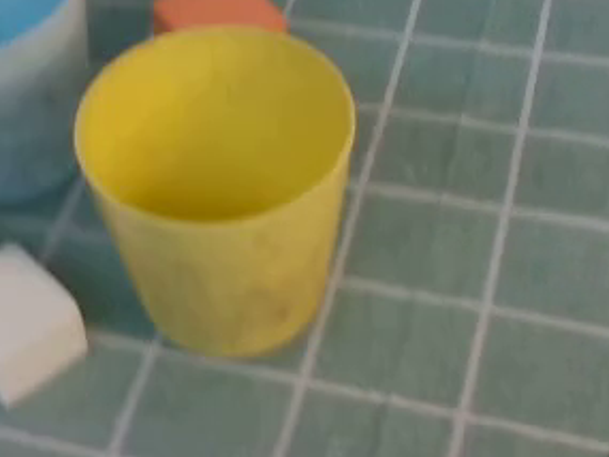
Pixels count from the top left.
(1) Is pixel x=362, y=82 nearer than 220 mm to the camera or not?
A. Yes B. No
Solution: B
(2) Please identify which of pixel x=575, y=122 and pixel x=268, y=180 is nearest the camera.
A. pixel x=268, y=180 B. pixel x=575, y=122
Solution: A
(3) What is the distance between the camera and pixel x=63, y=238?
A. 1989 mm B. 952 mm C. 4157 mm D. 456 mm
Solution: D
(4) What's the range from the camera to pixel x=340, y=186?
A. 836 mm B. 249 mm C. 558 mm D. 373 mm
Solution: D
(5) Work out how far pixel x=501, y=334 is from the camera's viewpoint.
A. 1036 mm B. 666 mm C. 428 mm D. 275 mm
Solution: C
